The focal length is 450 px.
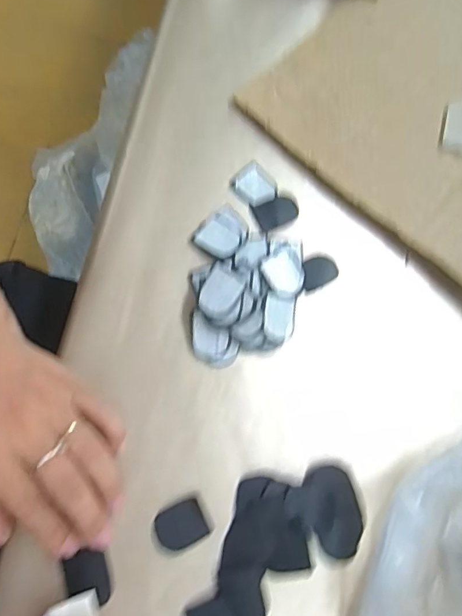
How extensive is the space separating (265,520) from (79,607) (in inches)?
4.47

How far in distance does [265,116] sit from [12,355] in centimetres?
25.2

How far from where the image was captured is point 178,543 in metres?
0.293

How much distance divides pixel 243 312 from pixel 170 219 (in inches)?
3.92

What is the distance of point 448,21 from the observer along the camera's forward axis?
0.385 meters

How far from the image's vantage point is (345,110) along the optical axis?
368 mm

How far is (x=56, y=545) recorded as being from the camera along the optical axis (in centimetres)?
27.0

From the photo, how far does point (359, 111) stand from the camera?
0.369 metres

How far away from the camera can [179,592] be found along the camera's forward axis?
0.288m

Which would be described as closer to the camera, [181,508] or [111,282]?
[181,508]

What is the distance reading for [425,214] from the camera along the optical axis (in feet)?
1.126

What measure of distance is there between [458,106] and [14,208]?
1054 millimetres

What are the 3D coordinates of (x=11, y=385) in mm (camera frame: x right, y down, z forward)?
(-127, 44, 269)

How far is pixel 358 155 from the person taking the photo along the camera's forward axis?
35.8cm

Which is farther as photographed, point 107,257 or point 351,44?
point 351,44

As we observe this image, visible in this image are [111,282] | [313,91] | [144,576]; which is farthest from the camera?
[313,91]

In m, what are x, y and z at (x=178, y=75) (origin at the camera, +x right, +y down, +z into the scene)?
(-0.046, -0.200, 0.381)

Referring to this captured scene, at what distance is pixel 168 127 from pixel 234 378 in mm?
212

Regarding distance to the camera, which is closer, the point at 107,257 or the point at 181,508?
the point at 181,508

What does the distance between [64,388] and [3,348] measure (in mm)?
44

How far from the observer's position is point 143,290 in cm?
32.9

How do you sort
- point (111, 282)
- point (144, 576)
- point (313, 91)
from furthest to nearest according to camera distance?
point (313, 91), point (111, 282), point (144, 576)

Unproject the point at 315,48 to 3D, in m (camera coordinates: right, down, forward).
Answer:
(0.073, -0.225, 0.380)
